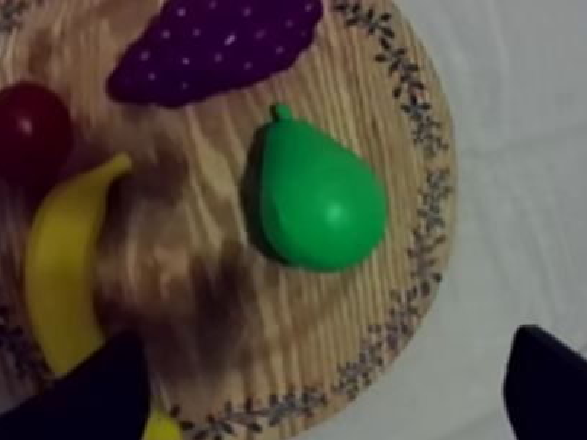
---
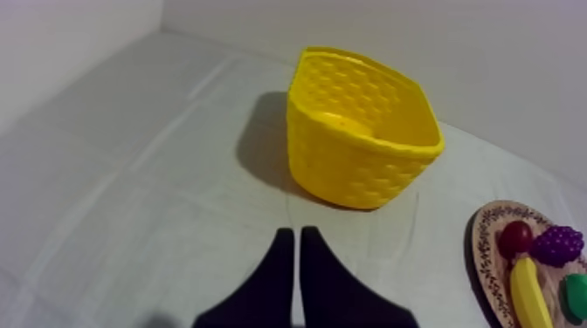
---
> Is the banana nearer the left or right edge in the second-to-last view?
left
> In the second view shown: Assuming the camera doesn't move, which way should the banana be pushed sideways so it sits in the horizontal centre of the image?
left
